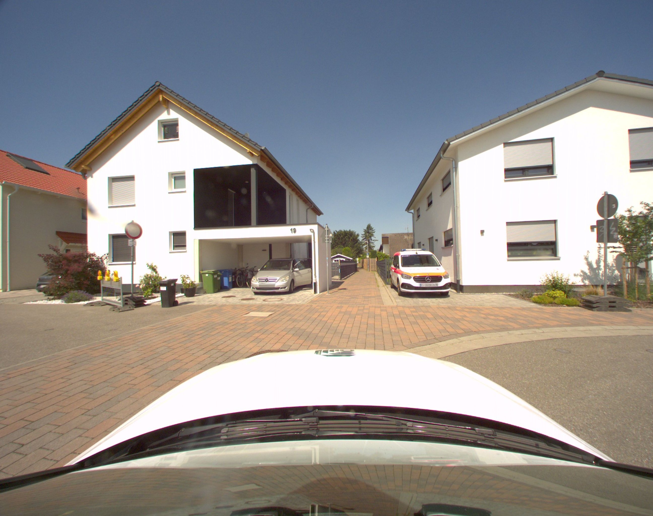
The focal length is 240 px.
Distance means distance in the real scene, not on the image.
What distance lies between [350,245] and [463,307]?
36.0 metres

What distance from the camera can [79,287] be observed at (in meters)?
11.2

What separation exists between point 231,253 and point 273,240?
11.5ft

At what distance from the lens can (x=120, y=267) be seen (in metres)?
12.1

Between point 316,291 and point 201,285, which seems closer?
point 316,291

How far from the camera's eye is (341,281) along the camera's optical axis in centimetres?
1717

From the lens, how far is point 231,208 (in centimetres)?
1538

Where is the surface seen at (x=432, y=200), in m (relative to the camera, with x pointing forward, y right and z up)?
(14.14, 5.85, 3.17)

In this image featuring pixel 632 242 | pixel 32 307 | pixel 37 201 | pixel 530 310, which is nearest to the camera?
pixel 530 310

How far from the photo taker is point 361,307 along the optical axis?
7.21 m

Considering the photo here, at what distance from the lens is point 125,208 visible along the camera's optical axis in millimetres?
12100

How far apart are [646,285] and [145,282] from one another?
1887cm

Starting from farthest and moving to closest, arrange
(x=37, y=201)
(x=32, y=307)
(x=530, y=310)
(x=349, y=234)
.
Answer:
(x=349, y=234) → (x=37, y=201) → (x=32, y=307) → (x=530, y=310)

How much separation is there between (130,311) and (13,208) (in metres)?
13.2

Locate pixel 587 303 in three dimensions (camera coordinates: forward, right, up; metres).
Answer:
(6.41, 6.72, -1.21)

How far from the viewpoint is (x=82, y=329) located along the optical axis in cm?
570

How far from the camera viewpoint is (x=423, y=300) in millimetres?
8045

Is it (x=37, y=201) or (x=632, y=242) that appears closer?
(x=632, y=242)

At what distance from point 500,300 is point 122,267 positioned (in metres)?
16.3

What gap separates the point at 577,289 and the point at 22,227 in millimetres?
26389

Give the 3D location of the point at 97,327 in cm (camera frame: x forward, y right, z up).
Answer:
(583, -556, -168)

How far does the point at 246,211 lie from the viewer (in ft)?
51.8

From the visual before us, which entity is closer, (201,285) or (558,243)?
(558,243)
